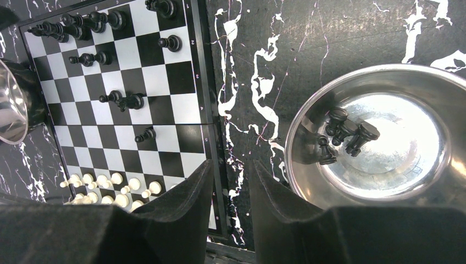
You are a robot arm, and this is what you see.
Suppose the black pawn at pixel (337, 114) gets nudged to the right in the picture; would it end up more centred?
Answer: No
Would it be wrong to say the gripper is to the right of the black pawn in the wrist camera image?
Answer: Yes
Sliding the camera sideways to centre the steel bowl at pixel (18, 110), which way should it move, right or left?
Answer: Left
